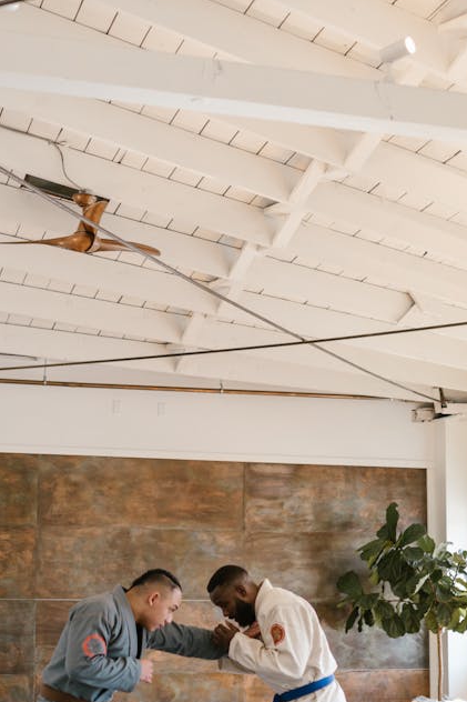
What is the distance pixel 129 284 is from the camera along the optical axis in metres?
7.42

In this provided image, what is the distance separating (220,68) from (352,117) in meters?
0.50

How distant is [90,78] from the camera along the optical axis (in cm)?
358

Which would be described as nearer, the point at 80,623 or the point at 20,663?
the point at 80,623

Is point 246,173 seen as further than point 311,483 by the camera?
No

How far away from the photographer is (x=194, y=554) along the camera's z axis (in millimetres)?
9364

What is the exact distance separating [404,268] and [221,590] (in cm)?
312

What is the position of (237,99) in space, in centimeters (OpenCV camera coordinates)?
(1, -84, 374)

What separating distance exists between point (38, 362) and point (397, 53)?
5.43m

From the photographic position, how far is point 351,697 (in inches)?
381

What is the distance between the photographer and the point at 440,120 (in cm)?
400

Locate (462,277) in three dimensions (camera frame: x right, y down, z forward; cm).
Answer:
(151, -48, 744)

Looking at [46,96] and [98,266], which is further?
[98,266]

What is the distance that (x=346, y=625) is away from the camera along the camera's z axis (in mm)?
9556

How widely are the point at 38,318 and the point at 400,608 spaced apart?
4008mm

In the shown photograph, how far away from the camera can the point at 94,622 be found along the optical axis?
4263 mm

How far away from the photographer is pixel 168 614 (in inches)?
178

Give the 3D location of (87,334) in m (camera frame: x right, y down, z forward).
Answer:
(-1.21, -0.13, 8.98)

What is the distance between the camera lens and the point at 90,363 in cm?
878

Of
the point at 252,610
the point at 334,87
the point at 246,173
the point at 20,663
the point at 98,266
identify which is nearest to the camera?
the point at 334,87

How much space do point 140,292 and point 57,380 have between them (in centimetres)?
212

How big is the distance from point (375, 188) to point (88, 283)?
80.9 inches

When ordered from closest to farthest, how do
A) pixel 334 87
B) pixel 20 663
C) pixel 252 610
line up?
pixel 334 87
pixel 252 610
pixel 20 663
